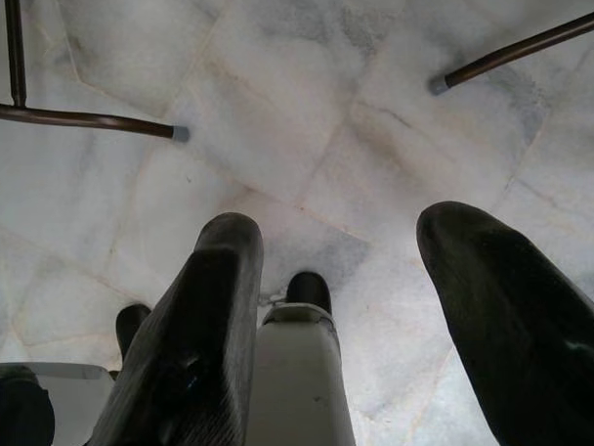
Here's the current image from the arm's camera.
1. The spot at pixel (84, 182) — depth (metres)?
about 0.68 m
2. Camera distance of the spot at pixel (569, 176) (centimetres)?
about 63 cm
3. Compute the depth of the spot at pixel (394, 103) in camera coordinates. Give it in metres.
about 0.65 m
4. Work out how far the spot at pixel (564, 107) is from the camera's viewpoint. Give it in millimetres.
about 631 mm
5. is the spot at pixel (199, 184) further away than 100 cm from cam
no
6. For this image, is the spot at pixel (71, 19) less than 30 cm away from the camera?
no
